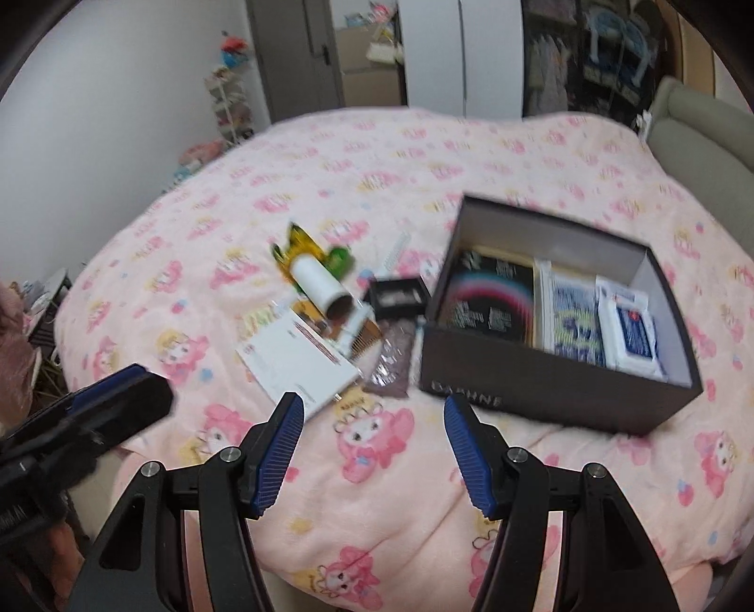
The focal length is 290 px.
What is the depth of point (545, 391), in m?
0.215
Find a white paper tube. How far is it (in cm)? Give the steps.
Position in the image: (331, 298)
Endpoints: (308, 298), (332, 275)
Size in pixels = √((332 − 308)² + (298 − 275)²) = 33 px
Physical size ≈ 4.1 cm
Depth = focal length × physical size ÷ size in pixels = 290 × 4.1 ÷ 33 = 36.0 cm
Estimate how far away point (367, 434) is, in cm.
26.3
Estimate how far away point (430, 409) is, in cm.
27.3
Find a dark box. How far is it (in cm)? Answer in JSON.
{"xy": [501, 374], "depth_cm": 22.2}
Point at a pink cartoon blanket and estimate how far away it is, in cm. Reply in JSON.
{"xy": [372, 523], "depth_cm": 20.9}
